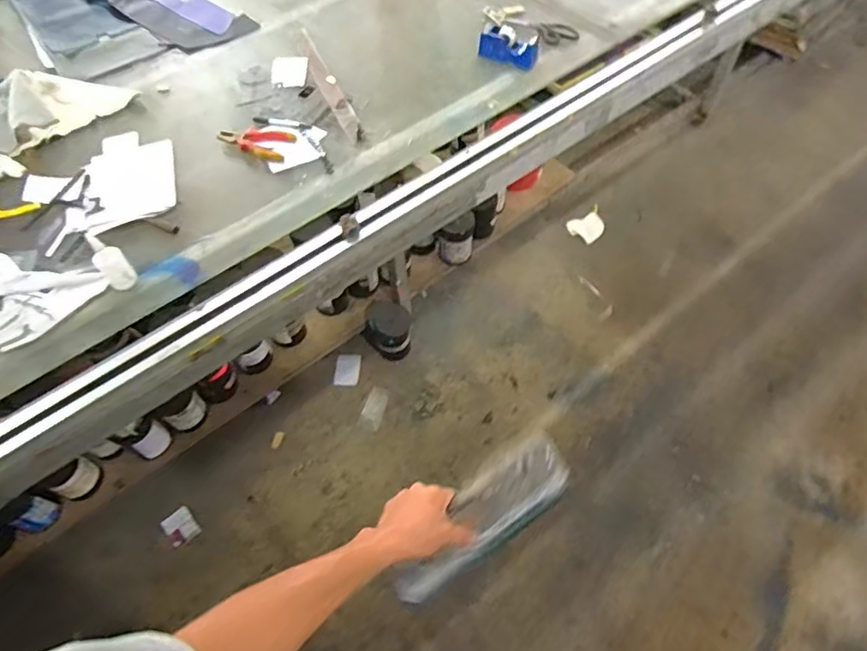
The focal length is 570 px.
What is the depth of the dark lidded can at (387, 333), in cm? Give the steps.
Opposite edges: (387, 299), (387, 359)
Actual span across the line of sight ≈ 17.9 cm
Span in the image = 359 - 299 = 60 px
Distance = focal length · actual span / span in the image = 570 · 17.9 / 60 = 170.1 cm
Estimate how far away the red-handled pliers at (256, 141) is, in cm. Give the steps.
Opposite edges: (217, 138), (296, 141)
Actual span across the line of sight ≈ 15.7 cm
Span in the image = √((296 - 217)² + (141 - 138)²) = 79 px
Distance = focal length · actual span / span in the image = 570 · 15.7 / 79 = 113.3 cm
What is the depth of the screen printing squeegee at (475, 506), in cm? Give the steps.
Opposite edges: (395, 583), (560, 452)
Actual span across the line of sight ≈ 26.3 cm
Span in the image = √((560 - 395)² + (583 - 452)²) = 211 px
Distance = focal length · actual span / span in the image = 570 · 26.3 / 211 = 71.0 cm
